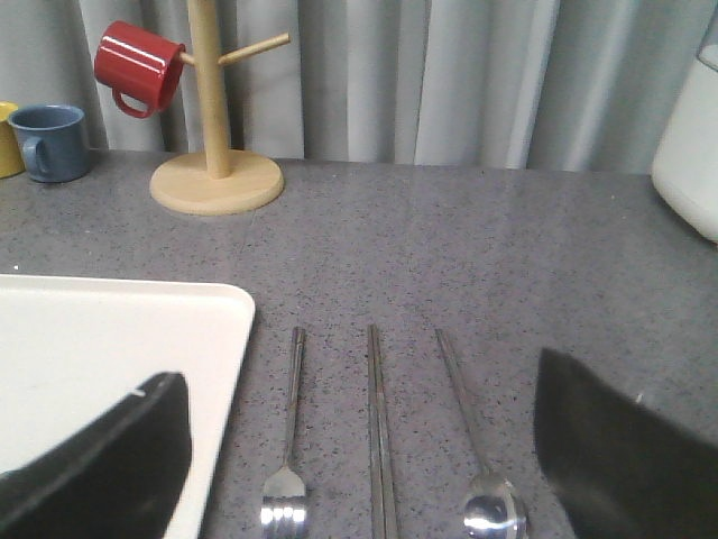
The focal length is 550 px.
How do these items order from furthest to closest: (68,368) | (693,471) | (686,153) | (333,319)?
(686,153), (333,319), (68,368), (693,471)

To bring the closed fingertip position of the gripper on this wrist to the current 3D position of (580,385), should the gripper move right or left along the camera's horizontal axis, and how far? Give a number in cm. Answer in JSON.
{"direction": "right", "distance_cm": 3.7}

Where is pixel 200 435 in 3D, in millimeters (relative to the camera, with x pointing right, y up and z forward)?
(-99, -114, 356)

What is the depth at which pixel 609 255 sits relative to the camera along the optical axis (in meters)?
0.56

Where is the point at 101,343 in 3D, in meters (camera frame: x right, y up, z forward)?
(-0.192, -0.065, 0.420)

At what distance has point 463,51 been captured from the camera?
658 mm

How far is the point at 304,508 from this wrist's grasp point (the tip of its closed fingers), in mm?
233

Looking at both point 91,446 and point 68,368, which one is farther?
point 68,368

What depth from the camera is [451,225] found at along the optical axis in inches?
23.45

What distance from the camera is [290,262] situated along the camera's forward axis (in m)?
0.52

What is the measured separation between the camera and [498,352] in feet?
1.42

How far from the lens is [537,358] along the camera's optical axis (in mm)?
429

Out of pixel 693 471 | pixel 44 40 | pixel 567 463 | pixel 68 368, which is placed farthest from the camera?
pixel 44 40

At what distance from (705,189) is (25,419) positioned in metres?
0.62

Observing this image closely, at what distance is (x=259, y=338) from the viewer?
1.426 feet

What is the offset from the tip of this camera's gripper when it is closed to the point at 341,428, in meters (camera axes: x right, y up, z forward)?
(-0.012, -0.082, 0.251)

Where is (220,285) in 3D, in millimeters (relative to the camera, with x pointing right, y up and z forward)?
(-113, -25, 464)

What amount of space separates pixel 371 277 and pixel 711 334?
28.8 centimetres

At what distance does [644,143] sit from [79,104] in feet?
2.38

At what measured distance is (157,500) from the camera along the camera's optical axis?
0.322 feet

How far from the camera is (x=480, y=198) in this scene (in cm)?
65.1

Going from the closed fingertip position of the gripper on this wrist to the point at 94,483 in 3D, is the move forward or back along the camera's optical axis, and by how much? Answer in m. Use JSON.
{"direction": "back", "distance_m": 0.039}

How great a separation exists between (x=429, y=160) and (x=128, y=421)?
674 millimetres

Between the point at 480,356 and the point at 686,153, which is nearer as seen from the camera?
the point at 480,356

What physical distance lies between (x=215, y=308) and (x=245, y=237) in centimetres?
11.6

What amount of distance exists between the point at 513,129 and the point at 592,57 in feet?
0.39

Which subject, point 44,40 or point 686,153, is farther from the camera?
point 44,40
